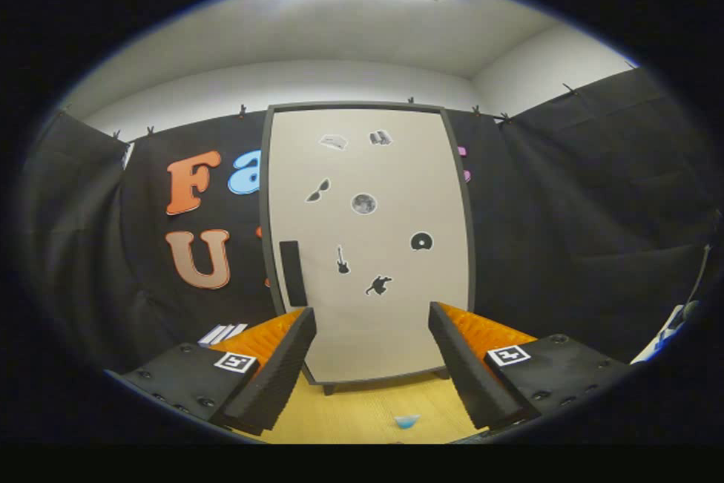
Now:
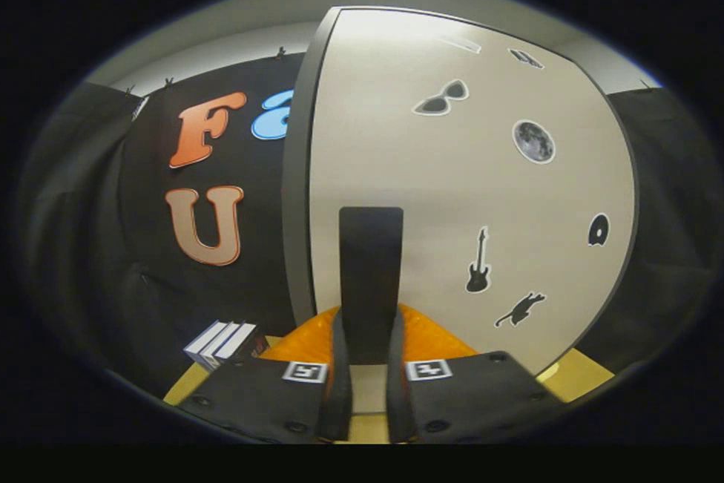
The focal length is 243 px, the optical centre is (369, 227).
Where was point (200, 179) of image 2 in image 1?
[193, 224]
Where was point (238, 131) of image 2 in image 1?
[218, 186]
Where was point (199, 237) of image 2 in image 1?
[196, 268]
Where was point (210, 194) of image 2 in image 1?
[203, 235]
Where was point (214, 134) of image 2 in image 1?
[200, 188]
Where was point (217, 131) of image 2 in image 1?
[202, 186]
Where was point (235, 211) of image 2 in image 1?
[224, 247]
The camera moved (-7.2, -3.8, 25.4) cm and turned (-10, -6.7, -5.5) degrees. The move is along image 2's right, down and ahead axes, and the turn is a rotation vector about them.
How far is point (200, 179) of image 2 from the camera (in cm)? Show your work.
In image 1: (193, 224)
Lens distortion: too large to triangulate
Depth ≈ 58.8 cm
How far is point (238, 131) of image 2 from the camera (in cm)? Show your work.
In image 1: (218, 186)
Lens distortion: too large to triangulate
Depth ≈ 57.4 cm
